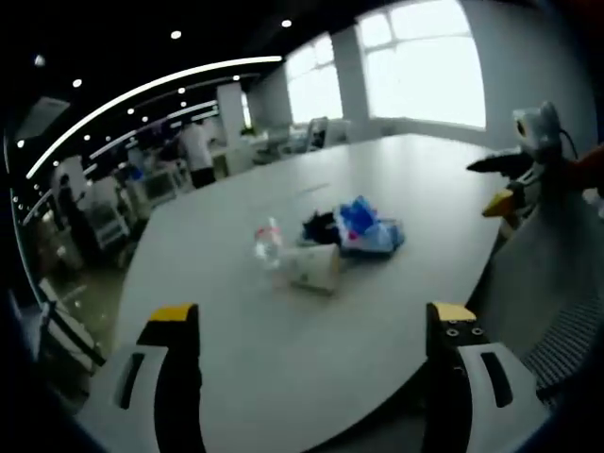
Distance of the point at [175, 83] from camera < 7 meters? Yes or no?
Yes
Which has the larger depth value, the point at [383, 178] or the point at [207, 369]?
The point at [383, 178]
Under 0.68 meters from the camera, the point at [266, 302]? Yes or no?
Yes
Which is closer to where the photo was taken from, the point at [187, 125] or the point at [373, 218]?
The point at [373, 218]
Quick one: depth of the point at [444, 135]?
1.817 meters
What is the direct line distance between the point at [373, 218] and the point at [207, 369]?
0.347 meters
